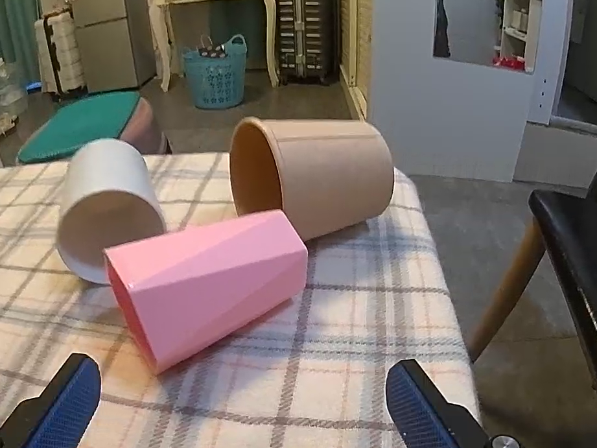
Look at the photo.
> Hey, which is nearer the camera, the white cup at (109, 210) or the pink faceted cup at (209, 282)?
pink faceted cup
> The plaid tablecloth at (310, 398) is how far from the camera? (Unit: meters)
0.182
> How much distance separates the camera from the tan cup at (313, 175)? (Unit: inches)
8.8
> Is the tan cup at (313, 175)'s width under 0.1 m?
yes
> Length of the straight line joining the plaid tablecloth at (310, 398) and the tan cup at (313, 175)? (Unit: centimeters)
12.1
